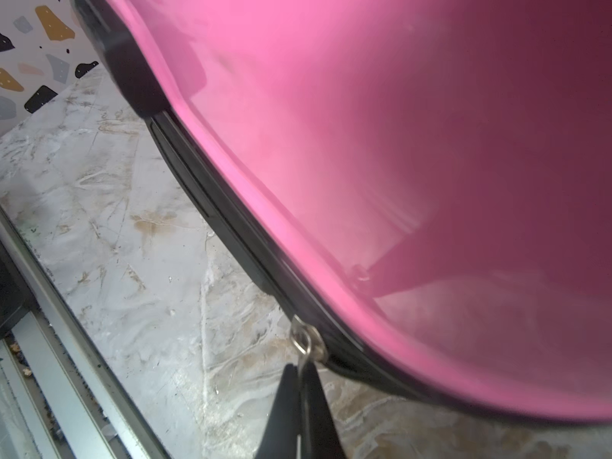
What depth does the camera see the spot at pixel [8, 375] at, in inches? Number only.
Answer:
8.9
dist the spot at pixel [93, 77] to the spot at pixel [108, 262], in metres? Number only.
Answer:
0.371
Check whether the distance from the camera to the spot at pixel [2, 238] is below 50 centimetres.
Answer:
yes
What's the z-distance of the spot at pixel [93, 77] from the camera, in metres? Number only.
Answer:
0.440
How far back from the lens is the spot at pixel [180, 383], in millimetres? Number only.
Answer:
204
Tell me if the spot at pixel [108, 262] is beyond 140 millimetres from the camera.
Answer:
yes
